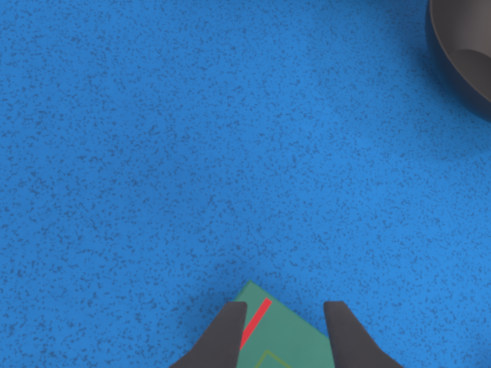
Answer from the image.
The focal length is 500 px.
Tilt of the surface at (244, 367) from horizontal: 0°
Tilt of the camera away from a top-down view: 28°
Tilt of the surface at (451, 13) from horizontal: 46°
